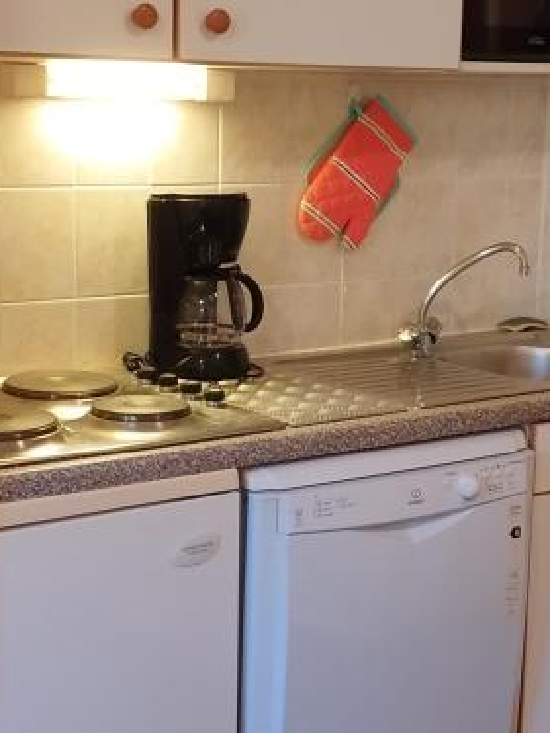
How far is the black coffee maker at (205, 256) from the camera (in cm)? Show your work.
Edges: (205, 193), (204, 380)
Real span ≈ 32.2 cm
Apparent span = √((205 − 204)² + (380 − 193)²) = 187 px
Focal length ≈ 1410 px
Distance = focal length × real span ÷ apparent span = 1410 × 32.2 ÷ 187 = 242.8 cm
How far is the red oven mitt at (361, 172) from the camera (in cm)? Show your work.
Edges: (388, 107), (307, 239)
Real span ≈ 30.0 cm
Apparent span = √((388 − 307)² + (239 − 107)²) = 155 px
Distance = focal length × real span ÷ apparent span = 1410 × 30.0 ÷ 155 = 272.9 cm
